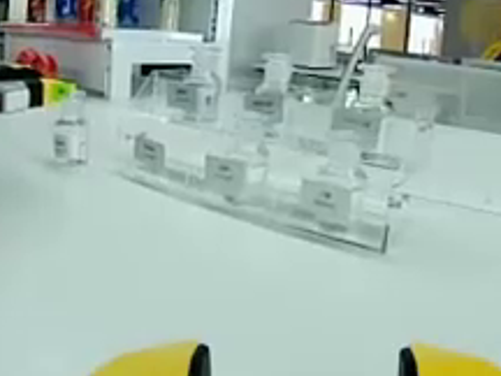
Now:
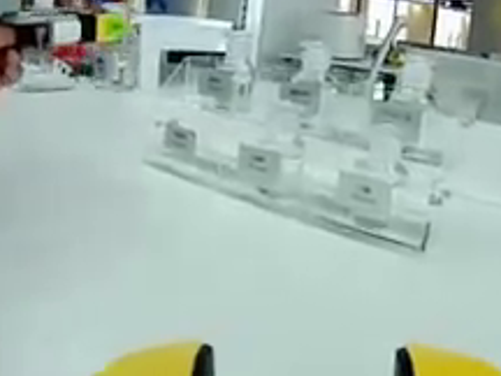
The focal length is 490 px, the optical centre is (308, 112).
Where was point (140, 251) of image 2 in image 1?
[111, 260]
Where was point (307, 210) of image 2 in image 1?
[273, 217]
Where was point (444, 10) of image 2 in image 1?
[416, 17]
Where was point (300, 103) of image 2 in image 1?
[264, 113]
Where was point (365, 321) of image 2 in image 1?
[327, 322]
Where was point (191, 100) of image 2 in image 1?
[160, 113]
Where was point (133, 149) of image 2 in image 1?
[105, 162]
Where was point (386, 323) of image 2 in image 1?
[348, 323]
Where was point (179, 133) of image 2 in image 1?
[148, 145]
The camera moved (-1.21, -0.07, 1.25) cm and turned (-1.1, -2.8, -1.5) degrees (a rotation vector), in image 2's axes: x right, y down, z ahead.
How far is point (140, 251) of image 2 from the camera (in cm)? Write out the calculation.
Match in image 1: (111, 260)
Lens distortion: too large to triangulate
Estimated depth ≈ 33.9 cm
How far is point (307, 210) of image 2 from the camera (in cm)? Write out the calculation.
Match in image 1: (273, 217)
Lens distortion: small
Corrected for the turn = (273, 217) rotated by (1.1, 2.8, 1.5) degrees = (294, 206)
Disparity in x = 294 - 307 = -13 px
Pixels from centre = 294 - 308 = -14 px
Depth = (focal length * move right - pixels from centre * move ahead) / disparity = (490 * (-1.21) - (-14) * 1.25) / (-13) = (-592.9 - (-17.5)) / (-13) = -575.4 / (-13) = 44.3 cm
